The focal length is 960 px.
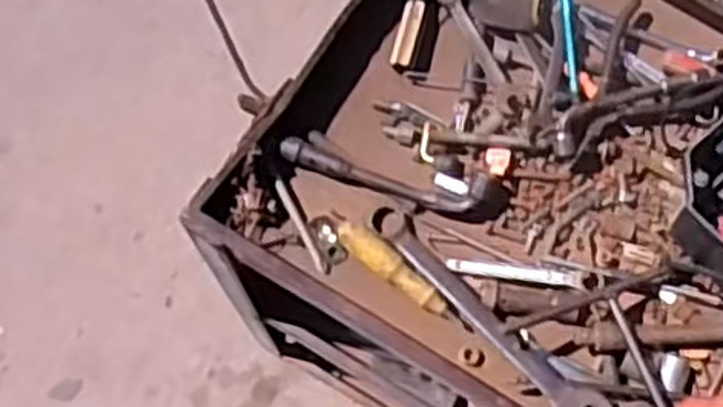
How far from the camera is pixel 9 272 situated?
143.9 centimetres

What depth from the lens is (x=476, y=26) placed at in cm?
79.9

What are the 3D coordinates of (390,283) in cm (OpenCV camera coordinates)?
(2.3, 6.0, 73.4)

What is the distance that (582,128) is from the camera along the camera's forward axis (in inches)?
29.48

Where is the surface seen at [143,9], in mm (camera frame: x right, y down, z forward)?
(-335, -302, 1541)

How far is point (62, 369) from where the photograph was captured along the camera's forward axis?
4.561 feet

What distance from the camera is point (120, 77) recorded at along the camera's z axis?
152.1 centimetres

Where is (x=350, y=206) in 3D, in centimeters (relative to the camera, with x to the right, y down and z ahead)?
(-0.7, 0.2, 76.4)

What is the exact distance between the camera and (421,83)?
2.620ft

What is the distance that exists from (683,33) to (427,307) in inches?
12.84

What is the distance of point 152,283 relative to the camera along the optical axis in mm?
1418

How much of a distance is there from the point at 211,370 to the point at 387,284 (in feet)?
2.304

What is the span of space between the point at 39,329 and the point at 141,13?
497mm

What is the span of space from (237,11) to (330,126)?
76.8cm

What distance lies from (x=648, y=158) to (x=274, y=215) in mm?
305

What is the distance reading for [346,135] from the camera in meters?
0.779

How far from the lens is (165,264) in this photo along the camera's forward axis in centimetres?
142.5

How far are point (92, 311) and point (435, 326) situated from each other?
80.6 cm
